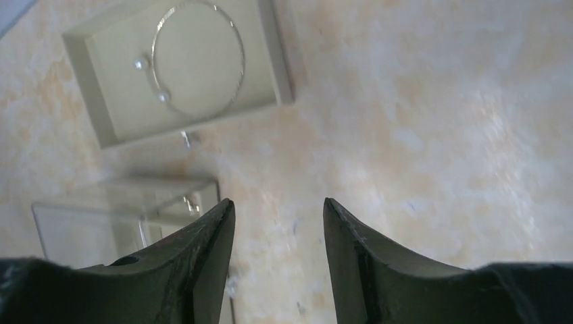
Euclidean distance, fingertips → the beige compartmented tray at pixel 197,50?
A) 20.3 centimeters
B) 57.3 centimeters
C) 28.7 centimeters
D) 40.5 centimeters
A
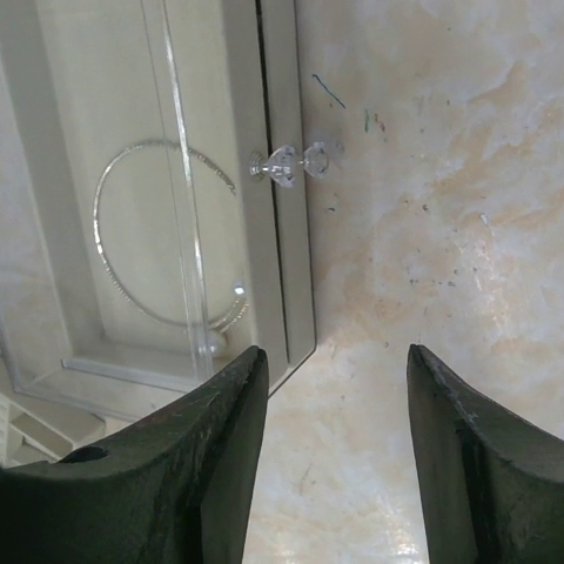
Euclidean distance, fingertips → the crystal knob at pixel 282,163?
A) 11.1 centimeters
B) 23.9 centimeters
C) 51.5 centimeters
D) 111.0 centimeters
A
